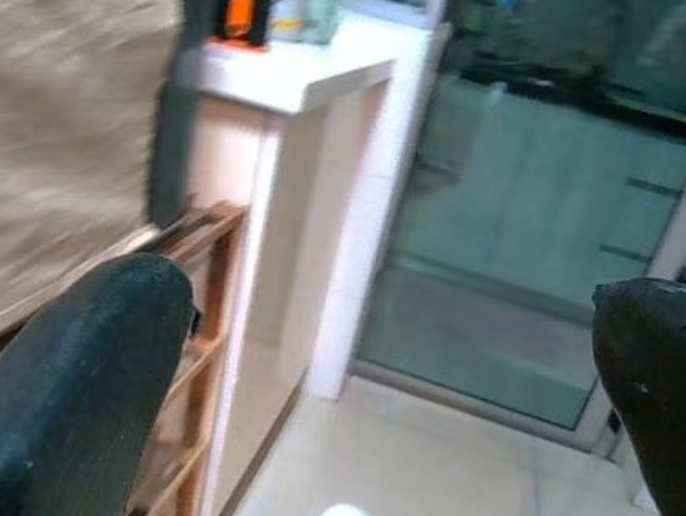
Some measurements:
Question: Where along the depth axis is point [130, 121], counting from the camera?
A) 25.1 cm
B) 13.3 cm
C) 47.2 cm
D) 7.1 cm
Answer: C) 47.2 cm

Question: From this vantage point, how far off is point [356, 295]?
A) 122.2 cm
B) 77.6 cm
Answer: A) 122.2 cm

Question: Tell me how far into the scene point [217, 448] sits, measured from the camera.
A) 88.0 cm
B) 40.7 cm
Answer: A) 88.0 cm

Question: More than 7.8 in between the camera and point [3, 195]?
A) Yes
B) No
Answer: A) Yes

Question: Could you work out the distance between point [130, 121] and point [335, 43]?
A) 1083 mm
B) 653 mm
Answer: B) 653 mm

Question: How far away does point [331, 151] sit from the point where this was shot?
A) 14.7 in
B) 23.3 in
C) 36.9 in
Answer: C) 36.9 in

